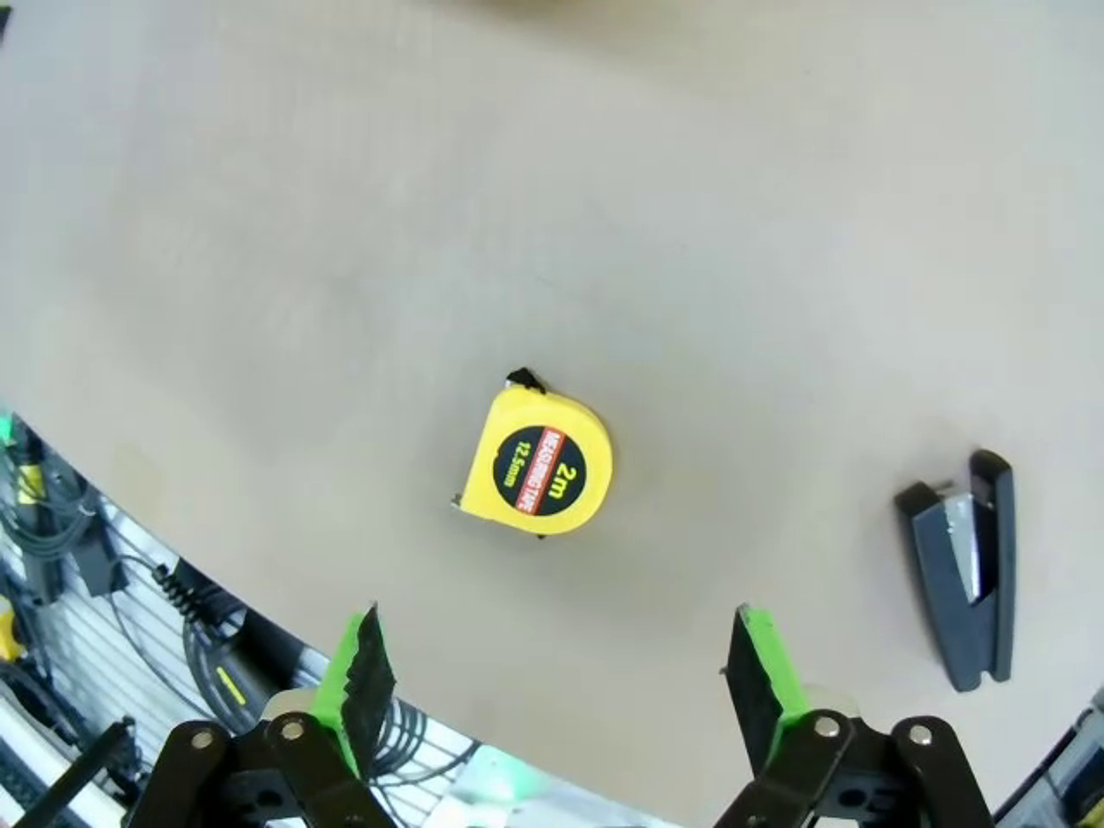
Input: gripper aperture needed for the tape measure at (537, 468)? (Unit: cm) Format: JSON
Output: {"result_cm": 5.7}
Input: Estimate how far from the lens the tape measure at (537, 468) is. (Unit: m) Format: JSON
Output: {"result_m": 0.257}
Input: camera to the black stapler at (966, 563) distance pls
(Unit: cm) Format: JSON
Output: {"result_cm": 23.9}
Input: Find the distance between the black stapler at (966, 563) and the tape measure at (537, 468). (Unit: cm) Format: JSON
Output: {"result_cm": 20.2}
